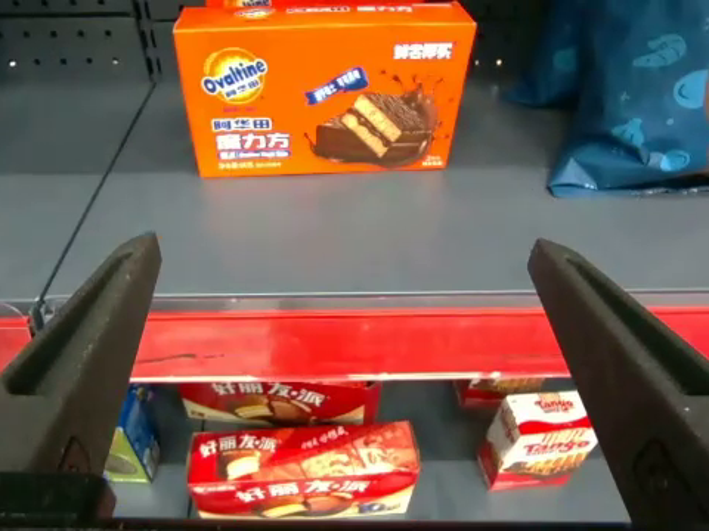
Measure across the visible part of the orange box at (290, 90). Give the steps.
Physical size ≈ 17.4 cm
Opposite edges: (184, 92), (462, 87)
Size in pixels = sqrt((462 - 184)^2 + (92 - 87)^2) = 278 px
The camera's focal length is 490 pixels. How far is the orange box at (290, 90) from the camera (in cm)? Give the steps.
Depth = focal length * physical size / size in pixels = 490 * 17.4 / 278 = 30.7 cm
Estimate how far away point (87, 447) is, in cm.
8.3
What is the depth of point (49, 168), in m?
0.348
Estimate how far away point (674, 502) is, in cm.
7.5
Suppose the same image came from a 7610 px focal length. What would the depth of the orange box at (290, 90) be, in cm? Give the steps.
Depth = focal length * physical size / size in pixels = 7610 * 17.4 / 278 = 476.3 cm
